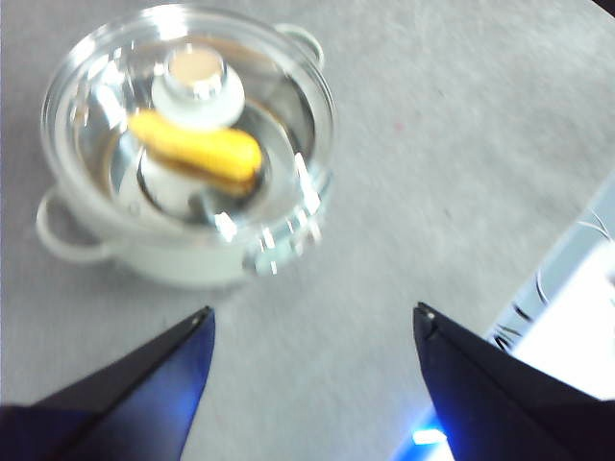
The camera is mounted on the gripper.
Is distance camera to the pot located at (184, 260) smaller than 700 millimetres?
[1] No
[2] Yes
[2]

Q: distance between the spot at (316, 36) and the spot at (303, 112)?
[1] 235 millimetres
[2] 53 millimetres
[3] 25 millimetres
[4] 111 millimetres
[1]

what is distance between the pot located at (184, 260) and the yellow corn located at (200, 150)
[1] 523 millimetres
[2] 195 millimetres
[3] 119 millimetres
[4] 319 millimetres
[3]

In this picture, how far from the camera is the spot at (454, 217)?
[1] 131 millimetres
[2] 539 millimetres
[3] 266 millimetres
[2]

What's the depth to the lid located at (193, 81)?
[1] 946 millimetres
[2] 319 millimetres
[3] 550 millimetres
[2]

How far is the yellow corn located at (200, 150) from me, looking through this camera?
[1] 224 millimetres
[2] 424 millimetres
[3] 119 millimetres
[2]

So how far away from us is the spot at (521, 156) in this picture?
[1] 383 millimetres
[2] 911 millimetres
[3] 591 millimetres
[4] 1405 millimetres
[3]

